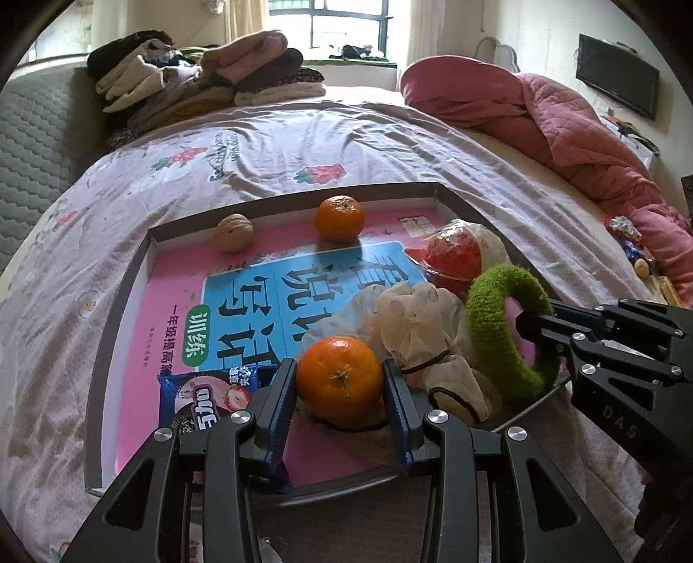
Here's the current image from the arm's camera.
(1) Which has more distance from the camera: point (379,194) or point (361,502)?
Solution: point (379,194)
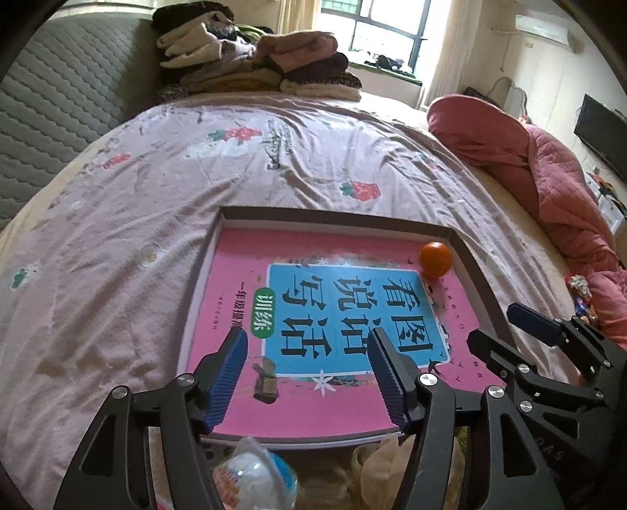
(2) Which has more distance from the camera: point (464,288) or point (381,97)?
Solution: point (381,97)
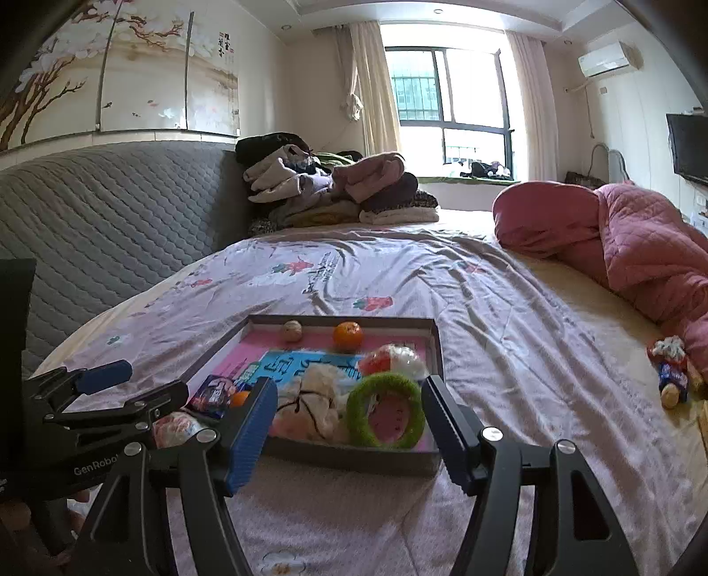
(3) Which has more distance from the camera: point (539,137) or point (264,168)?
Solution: point (539,137)
